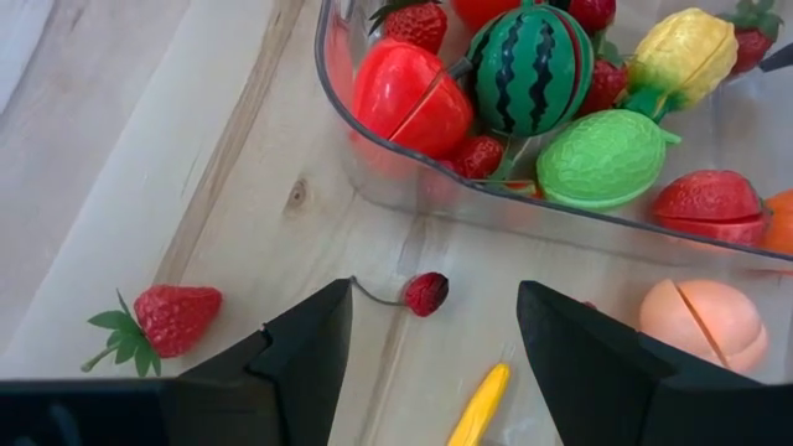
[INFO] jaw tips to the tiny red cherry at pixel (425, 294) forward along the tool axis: 75 millimeters
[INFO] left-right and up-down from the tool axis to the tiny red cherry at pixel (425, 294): 2 millimeters right, then 42 millimeters down
